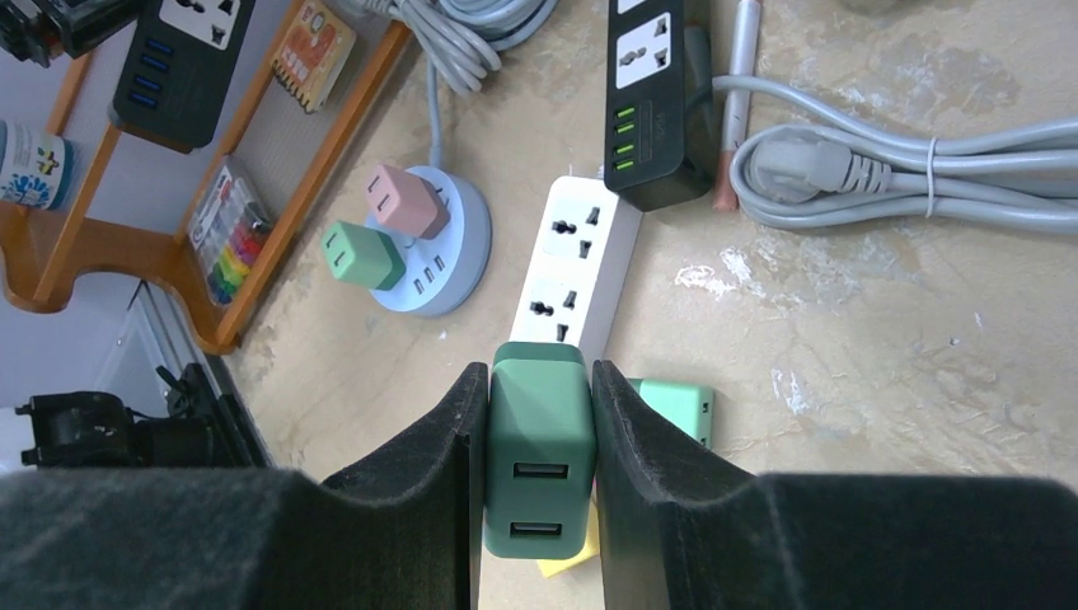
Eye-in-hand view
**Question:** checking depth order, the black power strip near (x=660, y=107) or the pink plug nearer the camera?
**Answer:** black power strip

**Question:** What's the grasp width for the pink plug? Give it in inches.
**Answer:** 2.2

